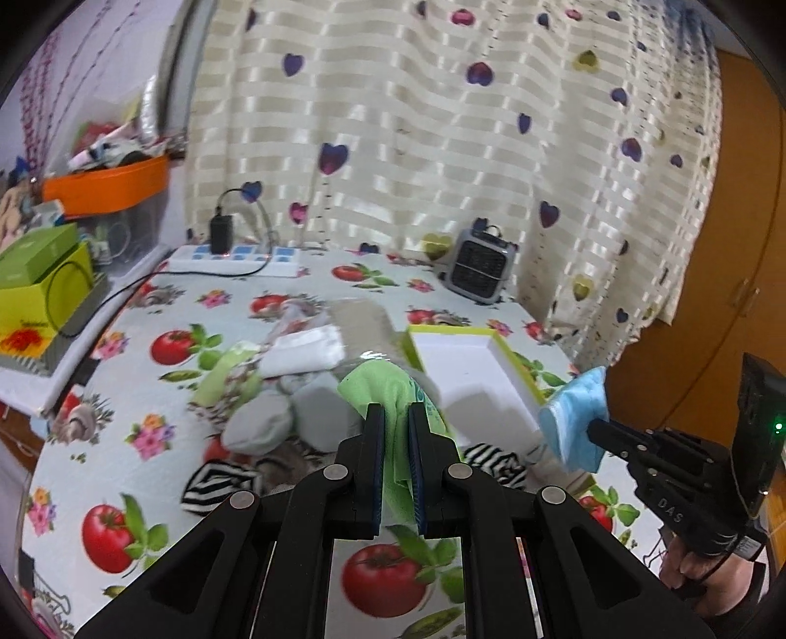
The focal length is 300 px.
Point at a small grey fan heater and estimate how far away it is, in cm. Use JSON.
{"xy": [479, 268], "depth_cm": 56.4}
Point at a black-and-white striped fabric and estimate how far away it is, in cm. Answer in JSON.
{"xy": [216, 484], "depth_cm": 19.2}
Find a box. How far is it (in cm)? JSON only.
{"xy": [457, 363], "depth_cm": 41.9}
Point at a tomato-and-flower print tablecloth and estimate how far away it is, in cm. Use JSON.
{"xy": [162, 393], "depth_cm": 26.1}
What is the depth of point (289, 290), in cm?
48.2
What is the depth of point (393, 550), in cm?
20.4
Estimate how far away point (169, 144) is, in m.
0.39
